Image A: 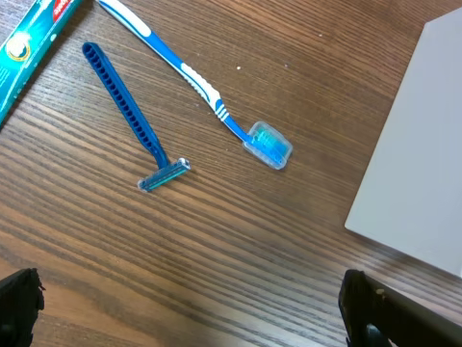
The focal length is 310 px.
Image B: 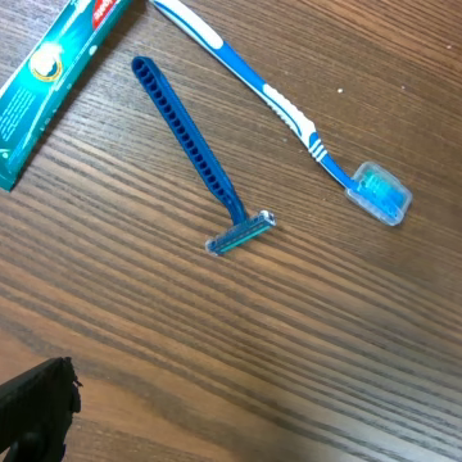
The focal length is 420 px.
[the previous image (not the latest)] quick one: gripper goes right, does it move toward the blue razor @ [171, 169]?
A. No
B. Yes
A

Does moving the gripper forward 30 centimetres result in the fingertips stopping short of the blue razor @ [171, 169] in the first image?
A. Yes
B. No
B

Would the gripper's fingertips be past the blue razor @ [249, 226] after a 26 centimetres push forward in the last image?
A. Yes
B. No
A

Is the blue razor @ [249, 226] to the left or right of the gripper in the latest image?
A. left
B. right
A

